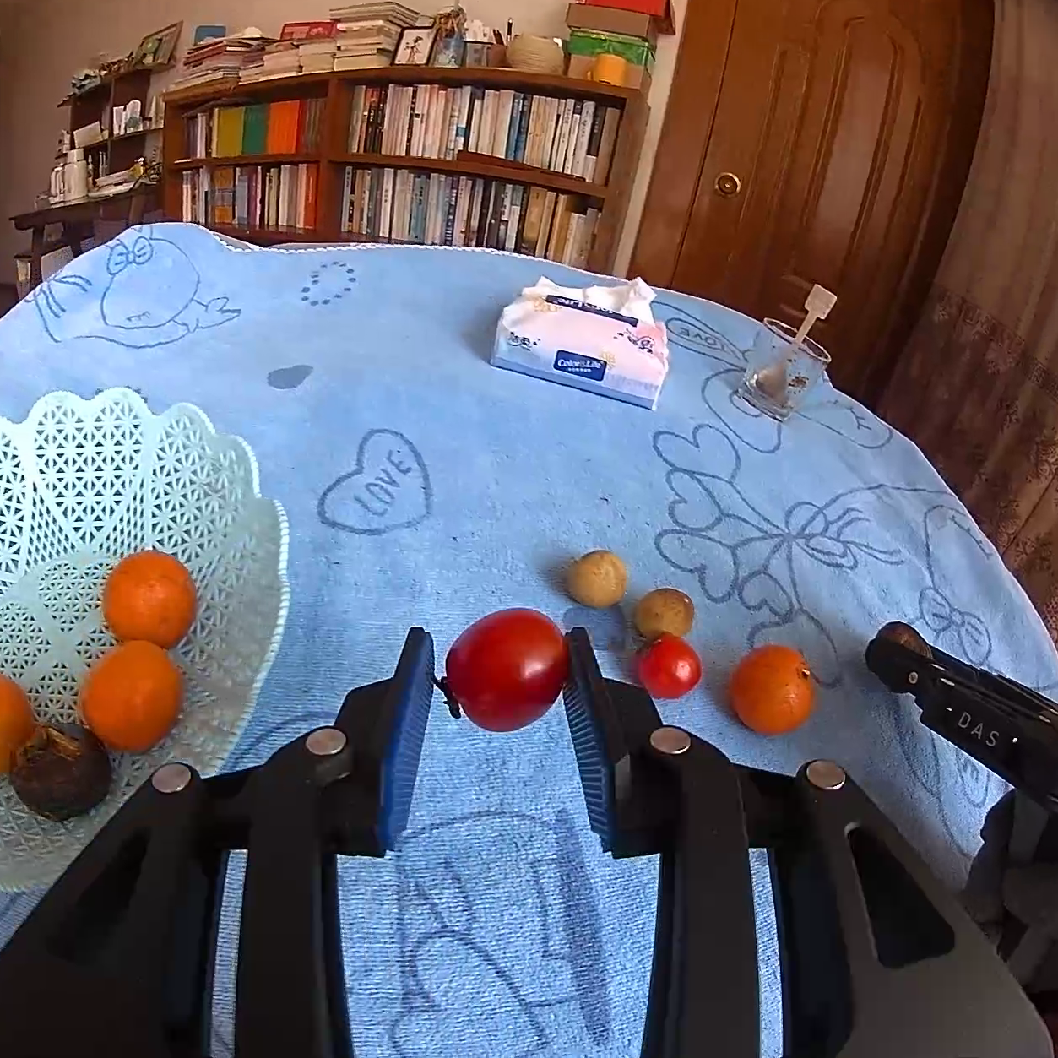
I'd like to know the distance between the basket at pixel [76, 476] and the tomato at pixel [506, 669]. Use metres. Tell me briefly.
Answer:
Around 0.233 m, point to point.
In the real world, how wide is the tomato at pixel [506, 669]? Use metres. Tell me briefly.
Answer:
About 0.029 m across.
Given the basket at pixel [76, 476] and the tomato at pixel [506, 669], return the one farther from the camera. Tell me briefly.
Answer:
The farther one is the basket.
